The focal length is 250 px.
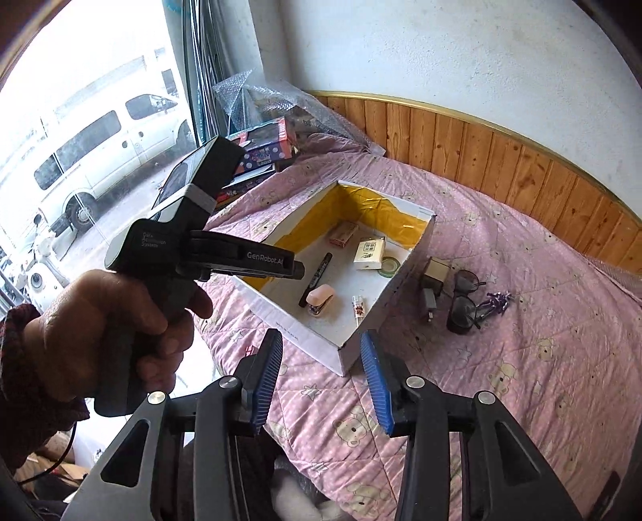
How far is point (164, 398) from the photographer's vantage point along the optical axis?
0.062 metres

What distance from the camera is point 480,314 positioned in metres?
0.388

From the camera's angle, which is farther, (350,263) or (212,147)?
(350,263)

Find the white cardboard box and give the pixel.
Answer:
(353, 353)

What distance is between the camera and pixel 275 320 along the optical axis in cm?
37.4

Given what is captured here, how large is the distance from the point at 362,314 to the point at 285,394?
18.7 centimetres

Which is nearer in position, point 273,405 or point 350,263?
point 273,405

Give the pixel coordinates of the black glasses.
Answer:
(462,297)

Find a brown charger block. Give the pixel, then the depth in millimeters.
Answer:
(436,269), 416 millimeters

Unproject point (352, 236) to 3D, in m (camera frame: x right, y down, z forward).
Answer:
(0.070, -0.080, 0.549)

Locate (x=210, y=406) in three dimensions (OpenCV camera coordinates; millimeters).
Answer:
(-34, 42, 63)

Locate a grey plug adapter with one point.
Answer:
(429, 299)

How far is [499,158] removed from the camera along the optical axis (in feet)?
1.671

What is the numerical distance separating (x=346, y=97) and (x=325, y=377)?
0.902 meters

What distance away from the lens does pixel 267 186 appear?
0.664 meters

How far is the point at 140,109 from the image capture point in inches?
108.80

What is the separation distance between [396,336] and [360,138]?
0.735 m

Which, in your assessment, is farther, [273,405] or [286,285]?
[286,285]

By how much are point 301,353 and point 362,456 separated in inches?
7.76

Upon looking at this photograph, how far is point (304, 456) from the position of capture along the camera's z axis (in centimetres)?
28.4

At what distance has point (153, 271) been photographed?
11.9cm
